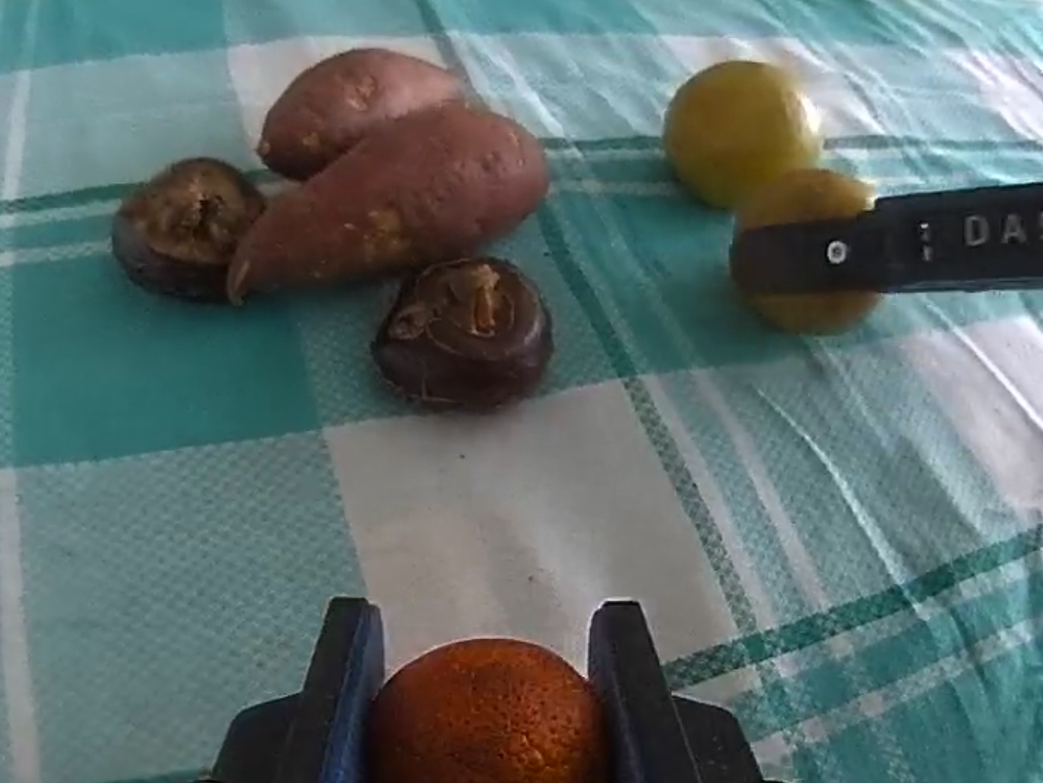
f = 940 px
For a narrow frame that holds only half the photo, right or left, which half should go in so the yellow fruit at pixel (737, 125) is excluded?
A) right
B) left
B
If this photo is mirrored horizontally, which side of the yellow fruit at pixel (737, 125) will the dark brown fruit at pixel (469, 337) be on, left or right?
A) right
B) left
A
